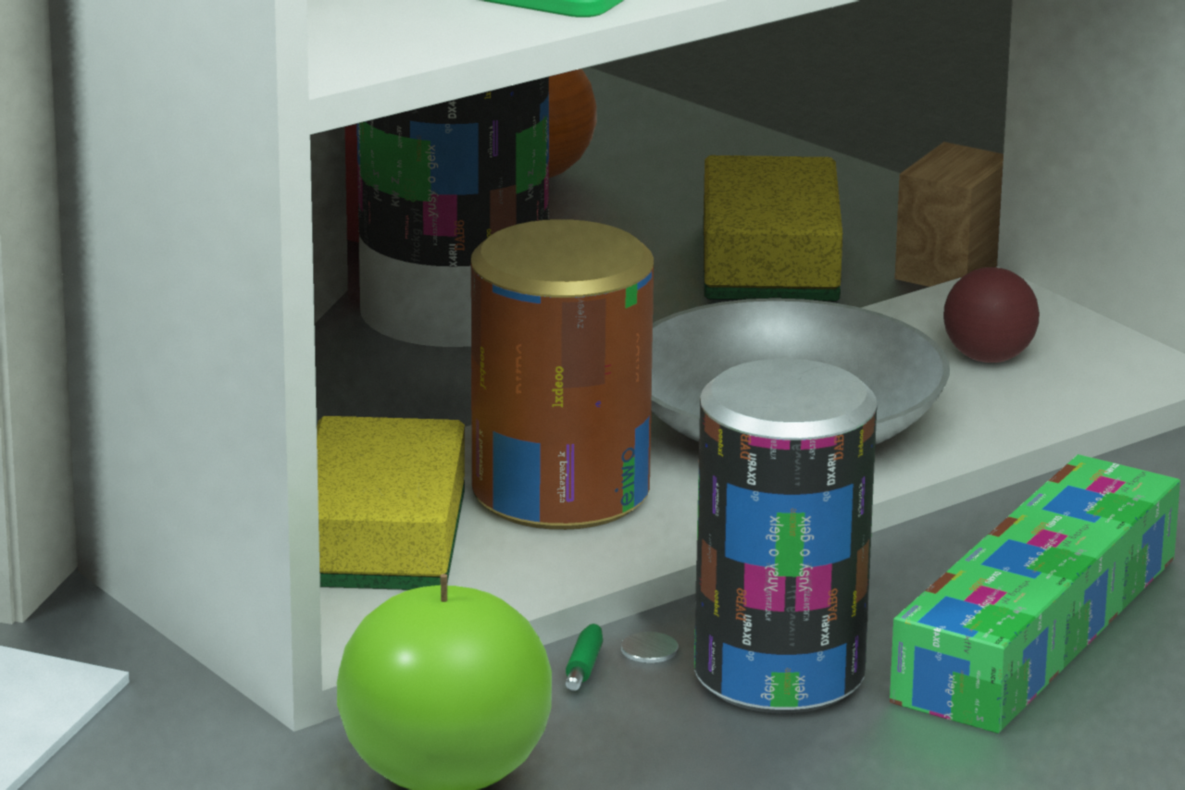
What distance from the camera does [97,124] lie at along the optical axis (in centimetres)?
147.3

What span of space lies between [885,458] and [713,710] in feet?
0.697

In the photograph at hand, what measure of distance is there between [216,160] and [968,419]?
42.5cm

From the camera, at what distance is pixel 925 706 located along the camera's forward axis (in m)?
1.480

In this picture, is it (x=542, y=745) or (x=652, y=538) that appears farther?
(x=652, y=538)

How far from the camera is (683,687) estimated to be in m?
1.498

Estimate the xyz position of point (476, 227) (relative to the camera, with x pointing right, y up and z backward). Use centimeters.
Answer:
(-5.3, 7.6, -176.7)

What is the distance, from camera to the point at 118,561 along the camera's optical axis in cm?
154.9

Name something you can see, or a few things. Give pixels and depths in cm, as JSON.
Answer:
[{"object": "sponge", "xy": [388, 500], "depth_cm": 154.1}]

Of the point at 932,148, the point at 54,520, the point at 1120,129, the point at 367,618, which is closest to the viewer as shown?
the point at 367,618

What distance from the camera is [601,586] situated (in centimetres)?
154.7

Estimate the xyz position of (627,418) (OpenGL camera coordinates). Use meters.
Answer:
(0.014, -0.010, -1.579)

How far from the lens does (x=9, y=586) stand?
1.533 meters

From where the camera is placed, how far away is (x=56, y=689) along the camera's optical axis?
58.40 inches

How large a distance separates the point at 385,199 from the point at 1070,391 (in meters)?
0.322

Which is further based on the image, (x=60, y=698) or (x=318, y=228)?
(x=318, y=228)

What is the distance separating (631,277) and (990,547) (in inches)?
7.03

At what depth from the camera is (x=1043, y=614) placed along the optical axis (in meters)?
1.481
